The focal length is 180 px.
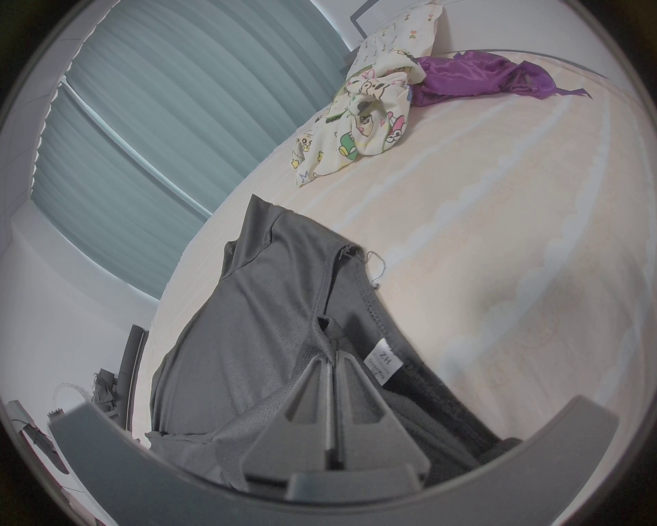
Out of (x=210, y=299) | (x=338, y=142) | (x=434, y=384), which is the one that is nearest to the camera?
(x=434, y=384)

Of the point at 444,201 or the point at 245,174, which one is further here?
the point at 245,174

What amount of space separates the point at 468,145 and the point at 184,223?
6.432 feet

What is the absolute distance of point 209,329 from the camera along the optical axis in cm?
22.9

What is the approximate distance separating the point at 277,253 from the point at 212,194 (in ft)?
5.10

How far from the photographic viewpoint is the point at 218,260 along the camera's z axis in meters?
0.39

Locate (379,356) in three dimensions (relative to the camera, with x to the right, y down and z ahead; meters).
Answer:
(0.030, 0.055, 0.096)

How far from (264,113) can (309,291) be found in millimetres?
1523

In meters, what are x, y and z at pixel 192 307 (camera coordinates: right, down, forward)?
(-0.318, 0.102, 0.348)

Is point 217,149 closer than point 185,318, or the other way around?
point 185,318

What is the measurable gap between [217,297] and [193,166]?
4.908ft

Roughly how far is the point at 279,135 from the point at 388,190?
145.4cm

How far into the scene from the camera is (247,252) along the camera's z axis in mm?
253

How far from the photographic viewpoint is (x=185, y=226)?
1.39m

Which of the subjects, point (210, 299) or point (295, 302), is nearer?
point (295, 302)

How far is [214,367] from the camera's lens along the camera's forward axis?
175mm

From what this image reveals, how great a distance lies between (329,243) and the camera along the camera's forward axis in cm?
15.9

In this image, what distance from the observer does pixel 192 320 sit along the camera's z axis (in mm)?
285

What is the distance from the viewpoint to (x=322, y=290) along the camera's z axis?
0.472ft

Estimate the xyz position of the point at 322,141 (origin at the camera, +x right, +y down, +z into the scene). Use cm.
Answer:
(-0.9, -19.5, 25.3)

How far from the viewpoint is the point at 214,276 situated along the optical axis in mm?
346

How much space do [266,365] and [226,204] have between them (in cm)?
98.7

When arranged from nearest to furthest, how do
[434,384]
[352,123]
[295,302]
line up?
[434,384] → [295,302] → [352,123]
